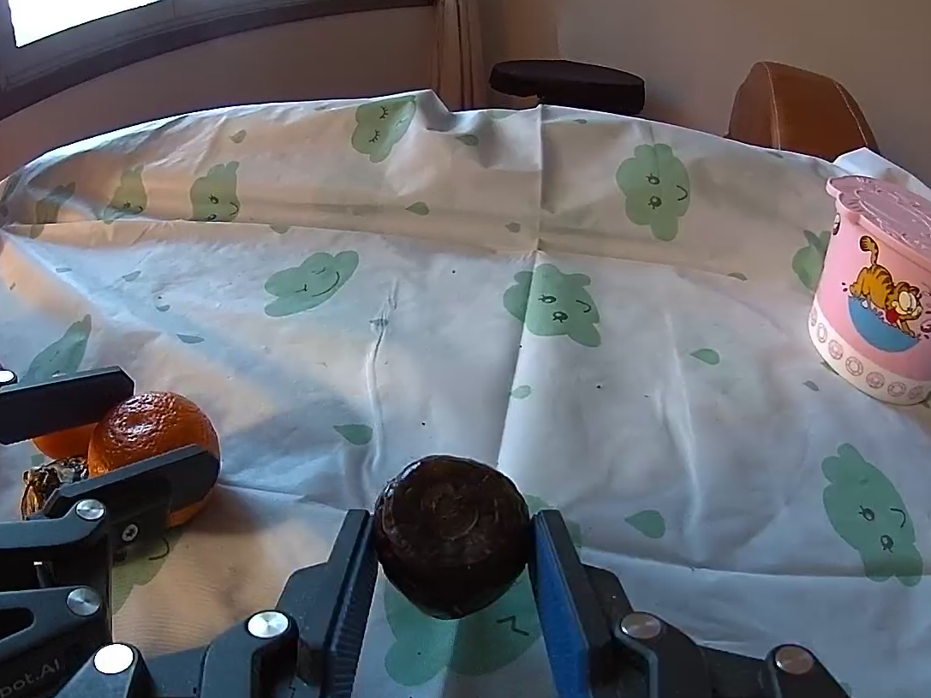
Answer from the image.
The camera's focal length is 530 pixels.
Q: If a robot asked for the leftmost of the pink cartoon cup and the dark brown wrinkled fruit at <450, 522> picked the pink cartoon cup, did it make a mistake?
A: yes
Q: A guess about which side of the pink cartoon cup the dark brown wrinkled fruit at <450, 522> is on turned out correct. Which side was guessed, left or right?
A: left
